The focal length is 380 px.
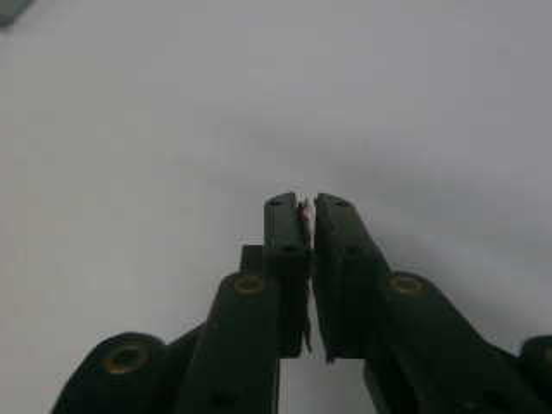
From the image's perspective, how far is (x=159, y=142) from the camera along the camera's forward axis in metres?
0.178

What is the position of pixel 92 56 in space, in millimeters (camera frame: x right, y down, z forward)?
(-104, -85, 208)

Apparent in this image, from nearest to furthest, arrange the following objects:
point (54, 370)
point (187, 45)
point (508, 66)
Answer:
1. point (54, 370)
2. point (508, 66)
3. point (187, 45)

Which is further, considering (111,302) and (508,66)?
(508,66)

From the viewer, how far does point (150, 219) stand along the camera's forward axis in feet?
0.532

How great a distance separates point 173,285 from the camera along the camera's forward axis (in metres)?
0.149

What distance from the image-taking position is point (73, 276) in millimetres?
156

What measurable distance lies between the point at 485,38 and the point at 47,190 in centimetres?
22.1

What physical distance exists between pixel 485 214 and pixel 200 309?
0.116 m

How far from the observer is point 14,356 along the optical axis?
0.476 feet

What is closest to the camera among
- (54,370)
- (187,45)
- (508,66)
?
(54,370)

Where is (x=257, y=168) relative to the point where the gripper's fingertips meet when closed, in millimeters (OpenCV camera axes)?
(-15, -26, 54)

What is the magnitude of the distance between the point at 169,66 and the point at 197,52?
0.017 metres

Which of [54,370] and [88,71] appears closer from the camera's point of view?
[54,370]

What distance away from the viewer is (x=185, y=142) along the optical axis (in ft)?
0.579

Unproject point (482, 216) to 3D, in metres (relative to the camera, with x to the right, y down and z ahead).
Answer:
(0.079, 0.004, 0.146)

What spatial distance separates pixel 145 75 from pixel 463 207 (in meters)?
0.167

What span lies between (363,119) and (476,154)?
0.049 meters

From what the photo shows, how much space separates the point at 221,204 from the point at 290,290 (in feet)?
0.290

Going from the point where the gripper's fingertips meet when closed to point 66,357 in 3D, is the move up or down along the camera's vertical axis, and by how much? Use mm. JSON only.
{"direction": "down", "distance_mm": 50}

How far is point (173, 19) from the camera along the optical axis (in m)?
0.212

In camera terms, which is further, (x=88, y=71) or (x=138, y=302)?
(x=88, y=71)

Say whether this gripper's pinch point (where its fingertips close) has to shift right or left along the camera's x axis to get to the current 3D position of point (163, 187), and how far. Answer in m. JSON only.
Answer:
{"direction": "left", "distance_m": 0.058}

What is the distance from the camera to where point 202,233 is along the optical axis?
15.7cm

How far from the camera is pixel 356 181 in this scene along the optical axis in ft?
0.518

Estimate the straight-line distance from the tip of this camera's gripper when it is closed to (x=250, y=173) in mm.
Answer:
61

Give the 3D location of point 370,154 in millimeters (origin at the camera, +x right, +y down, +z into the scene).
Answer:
(40, -23, 162)
